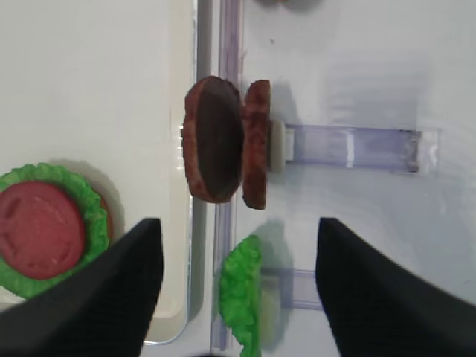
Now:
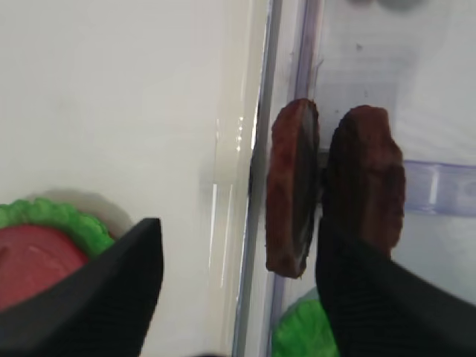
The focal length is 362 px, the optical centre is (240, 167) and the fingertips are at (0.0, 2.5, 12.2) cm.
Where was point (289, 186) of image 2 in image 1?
[192, 131]
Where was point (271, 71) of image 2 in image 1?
[206, 62]
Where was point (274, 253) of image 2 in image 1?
[190, 180]
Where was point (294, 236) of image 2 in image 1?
[201, 167]
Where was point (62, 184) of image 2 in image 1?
[59, 155]
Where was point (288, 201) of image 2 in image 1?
[193, 142]
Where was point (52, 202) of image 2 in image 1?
[50, 165]
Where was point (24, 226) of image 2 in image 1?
[30, 183]
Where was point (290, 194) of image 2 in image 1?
[194, 137]
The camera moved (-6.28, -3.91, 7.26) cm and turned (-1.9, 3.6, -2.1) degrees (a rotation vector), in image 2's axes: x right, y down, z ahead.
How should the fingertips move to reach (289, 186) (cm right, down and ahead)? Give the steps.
In image 1: (192, 131)
Lens distortion: small
Without the rotation = (192, 131) rotated by (1.9, -3.6, 2.1) degrees = (170, 116)
Shift in x = 170 - 289 = -119 px
Pixels from centre = 170 - 240 = -70 px
Depth = (focal length * move right - pixels from centre * move ahead) / shift = (362 * (-6.28) - (-70) * 7.26) / (-119) = (-2273.36 - (-508.2)) / (-119) = -1765.16 / (-119) = 14.8 cm
Right of the camera = (x - centre x) * depth / focal length = (289 - 240) * 14.8 / 362 = 2.0 cm
Down from the camera = (y - centre y) * depth / focal length = (186 - 167) * 14.8 / 362 = 0.8 cm
Offset = (right, down, depth) - fingertips = (2.0, 0.8, 14.8) - (0.0, 2.5, 12.2) = (2.0, -1.7, 2.6) cm
Is that point where the fingertips would close? no
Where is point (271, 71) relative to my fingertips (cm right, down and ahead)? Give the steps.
In image 1: (206, 62)
Lens distortion: small
Without the rotation = (206, 62) rotated by (1.9, -3.6, 2.1) degrees = (187, 46)
Shift in x = 187 - 271 = -84 px
Pixels from centre = 187 - 240 = -53 px
Depth = (focal length * move right - pixels from centre * move ahead) / shift = (362 * (-6.28) - (-53) * 7.26) / (-84) = (-2273.36 - (-384.78)) / (-84) = -1888.58 / (-84) = 22.5 cm
Right of the camera = (x - centre x) * depth / focal length = (271 - 240) * 22.5 / 362 = 1.9 cm
Down from the camera = (y - centre y) * depth / focal length = (71 - 167) * 22.5 / 362 = -6.0 cm
Offset = (right, down, depth) - fingertips = (1.9, -6.0, 22.5) - (0.0, 2.5, 12.2) = (1.9, -8.5, 10.3) cm
Is that point where the fingertips would close? no
